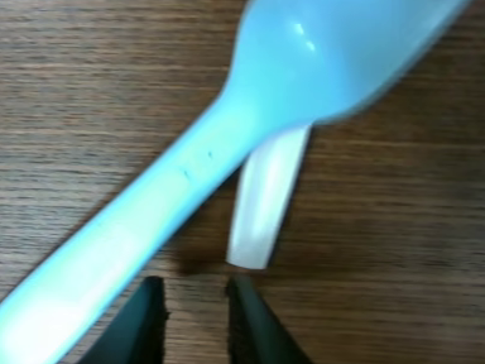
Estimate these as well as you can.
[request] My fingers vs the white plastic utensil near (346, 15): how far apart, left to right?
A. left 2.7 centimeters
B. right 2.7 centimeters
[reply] B. right 2.7 centimeters
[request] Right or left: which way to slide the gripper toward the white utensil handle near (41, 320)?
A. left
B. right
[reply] A. left
